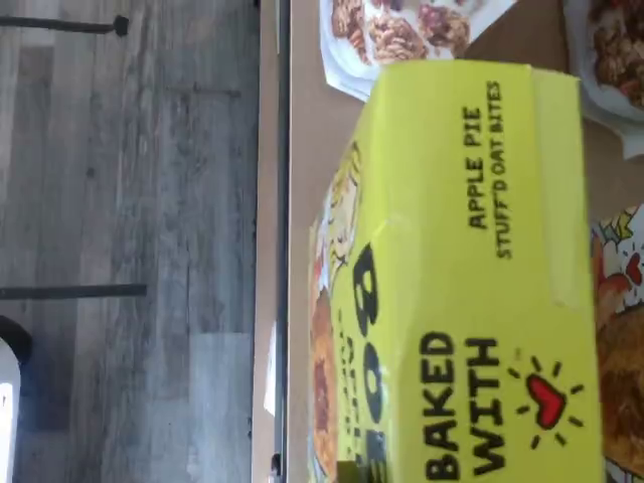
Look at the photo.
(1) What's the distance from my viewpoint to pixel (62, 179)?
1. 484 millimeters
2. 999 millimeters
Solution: 2.
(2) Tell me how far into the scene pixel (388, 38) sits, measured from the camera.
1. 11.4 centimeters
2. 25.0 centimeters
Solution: 2.
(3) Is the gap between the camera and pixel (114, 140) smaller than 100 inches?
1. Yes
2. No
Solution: 1.
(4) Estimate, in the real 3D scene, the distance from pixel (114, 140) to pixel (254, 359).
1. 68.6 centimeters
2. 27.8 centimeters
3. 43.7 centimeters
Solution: 3.
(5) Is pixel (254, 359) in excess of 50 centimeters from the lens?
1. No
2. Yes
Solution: 2.
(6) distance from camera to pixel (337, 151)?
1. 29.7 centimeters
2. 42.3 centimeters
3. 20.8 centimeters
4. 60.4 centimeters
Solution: 1.
